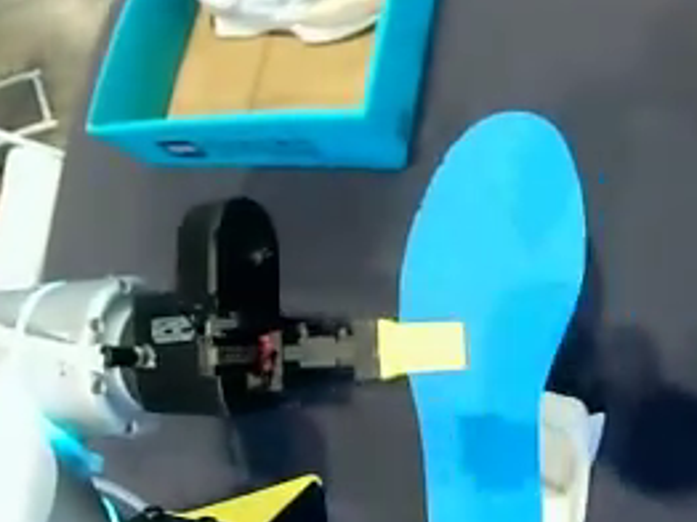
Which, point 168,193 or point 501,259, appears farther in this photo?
point 168,193

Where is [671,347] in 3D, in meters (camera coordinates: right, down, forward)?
(0.313, 0.086, 0.478)

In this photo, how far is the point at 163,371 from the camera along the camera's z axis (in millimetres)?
274

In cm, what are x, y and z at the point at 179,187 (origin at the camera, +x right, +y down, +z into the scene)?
(-22.9, -9.5, 72.0)

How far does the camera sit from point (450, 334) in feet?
0.852

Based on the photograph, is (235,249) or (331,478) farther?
(331,478)

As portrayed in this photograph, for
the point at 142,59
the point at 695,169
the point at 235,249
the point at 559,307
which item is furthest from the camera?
the point at 142,59

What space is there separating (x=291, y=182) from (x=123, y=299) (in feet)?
1.263

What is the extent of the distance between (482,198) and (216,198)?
488 mm

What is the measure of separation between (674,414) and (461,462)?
13.28 inches

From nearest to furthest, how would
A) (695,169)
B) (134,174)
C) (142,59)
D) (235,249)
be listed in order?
(235,249) → (695,169) → (142,59) → (134,174)

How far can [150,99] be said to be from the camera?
708mm

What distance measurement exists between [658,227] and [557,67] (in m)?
0.212

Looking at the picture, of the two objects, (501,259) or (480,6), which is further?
(480,6)

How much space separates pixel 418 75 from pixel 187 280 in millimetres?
423

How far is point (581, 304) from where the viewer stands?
0.518 meters

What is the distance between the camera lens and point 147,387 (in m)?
0.280

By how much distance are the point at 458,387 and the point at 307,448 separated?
38.7 cm

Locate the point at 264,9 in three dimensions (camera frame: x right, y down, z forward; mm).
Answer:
(-119, -299, 634)

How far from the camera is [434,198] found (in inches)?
10.96

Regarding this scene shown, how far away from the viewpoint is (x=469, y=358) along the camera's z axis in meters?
0.260

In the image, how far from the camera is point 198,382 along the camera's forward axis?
10.58 inches

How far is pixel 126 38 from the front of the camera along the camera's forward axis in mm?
639
